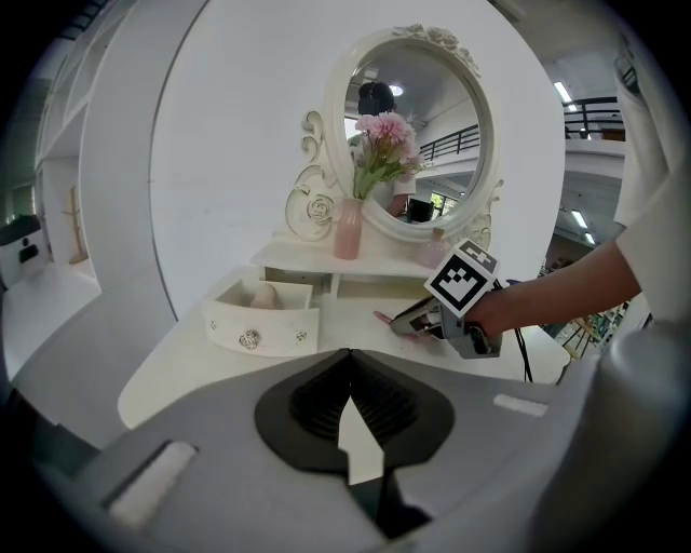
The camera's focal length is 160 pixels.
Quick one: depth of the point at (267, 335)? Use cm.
Roughly 20 centimetres.
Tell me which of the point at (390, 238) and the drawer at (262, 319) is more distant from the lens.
I think the point at (390, 238).
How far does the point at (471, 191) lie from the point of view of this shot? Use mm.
The camera is 408 millimetres from the point at (471, 191).
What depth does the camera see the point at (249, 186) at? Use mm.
Close to 360 millimetres.
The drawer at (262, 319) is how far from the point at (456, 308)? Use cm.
25 centimetres
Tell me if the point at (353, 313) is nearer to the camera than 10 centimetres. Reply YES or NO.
NO
